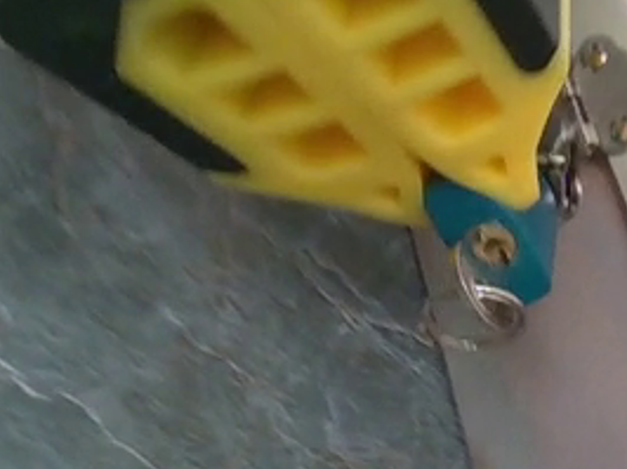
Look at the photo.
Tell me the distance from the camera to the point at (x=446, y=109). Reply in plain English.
Along the camera's viewing axis, the point at (x=446, y=109) is 11.6 cm out.
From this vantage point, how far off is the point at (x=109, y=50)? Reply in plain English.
In camera coordinates, the point at (x=109, y=50) has a depth of 10.4 cm.
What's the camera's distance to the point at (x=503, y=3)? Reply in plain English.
Along the camera's viewing axis, the point at (x=503, y=3) is 9.7 cm out.
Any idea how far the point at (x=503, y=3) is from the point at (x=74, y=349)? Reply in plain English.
In the real scene, the point at (x=503, y=3) and the point at (x=74, y=349) are separated by 11.3 cm, point to point.
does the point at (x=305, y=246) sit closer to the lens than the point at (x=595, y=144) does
No
